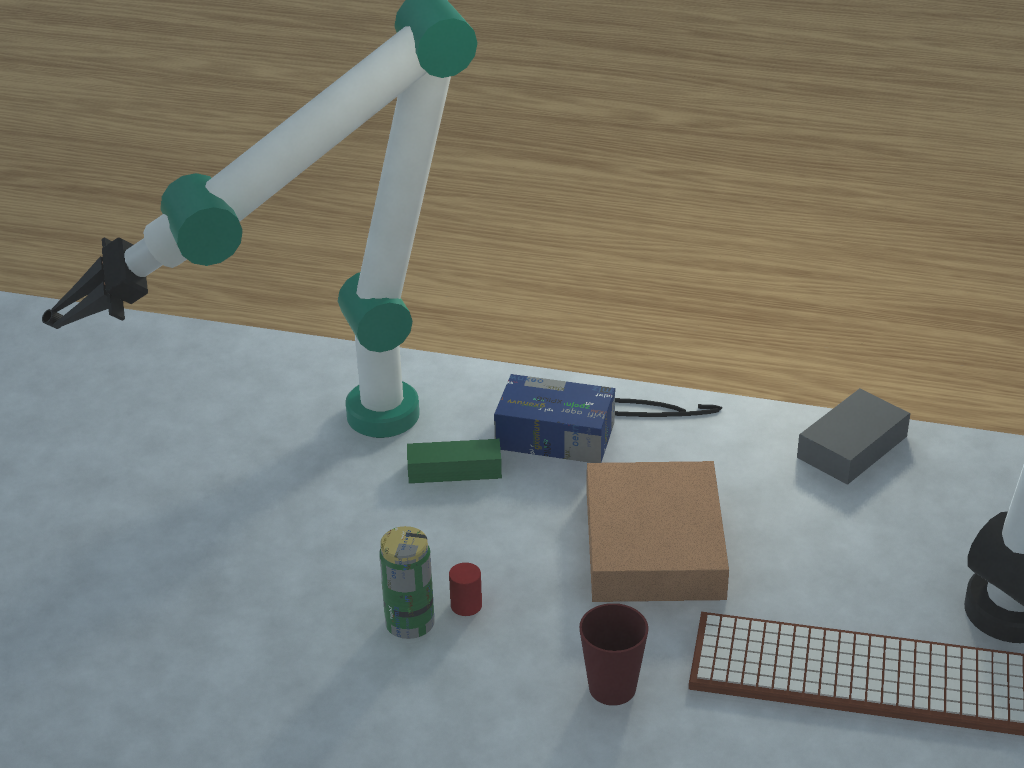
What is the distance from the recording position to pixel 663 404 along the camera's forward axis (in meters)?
2.68

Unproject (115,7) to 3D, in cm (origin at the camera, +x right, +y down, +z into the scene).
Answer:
(-117.6, -111.6, 527.1)

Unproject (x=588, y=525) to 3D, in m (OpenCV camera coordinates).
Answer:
(0.106, 0.196, 2.459)

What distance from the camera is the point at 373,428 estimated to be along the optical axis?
2.62m

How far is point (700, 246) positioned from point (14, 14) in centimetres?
232.2

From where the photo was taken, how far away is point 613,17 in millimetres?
5152

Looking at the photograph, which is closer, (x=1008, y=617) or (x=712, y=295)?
(x=1008, y=617)

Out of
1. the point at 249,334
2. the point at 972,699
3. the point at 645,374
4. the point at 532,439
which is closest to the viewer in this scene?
the point at 972,699

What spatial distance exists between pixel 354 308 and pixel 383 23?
279.3 cm

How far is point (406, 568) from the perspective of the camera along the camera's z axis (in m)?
2.22

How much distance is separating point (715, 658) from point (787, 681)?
0.314 feet

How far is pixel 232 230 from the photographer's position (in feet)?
7.29

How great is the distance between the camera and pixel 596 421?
2.55m

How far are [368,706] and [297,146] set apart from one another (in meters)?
0.71

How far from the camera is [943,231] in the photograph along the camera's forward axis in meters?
4.20

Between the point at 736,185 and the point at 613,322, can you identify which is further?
the point at 736,185

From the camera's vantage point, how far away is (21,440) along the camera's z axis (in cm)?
264.6
